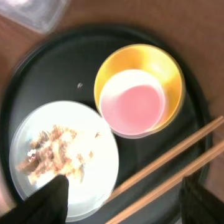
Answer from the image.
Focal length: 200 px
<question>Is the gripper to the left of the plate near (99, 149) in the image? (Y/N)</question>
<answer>N</answer>
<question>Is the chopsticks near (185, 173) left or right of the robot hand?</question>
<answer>The chopsticks near (185, 173) lies to the gripper's right.</answer>
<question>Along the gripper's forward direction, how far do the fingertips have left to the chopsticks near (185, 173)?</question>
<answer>The along-axis distance from the fingertips to the chopsticks near (185, 173) works out to 16.1 centimeters.</answer>
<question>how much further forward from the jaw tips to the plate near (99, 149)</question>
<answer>Along where the gripper points, the separation between its tips and the plate near (99, 149) is 19.8 centimeters.</answer>
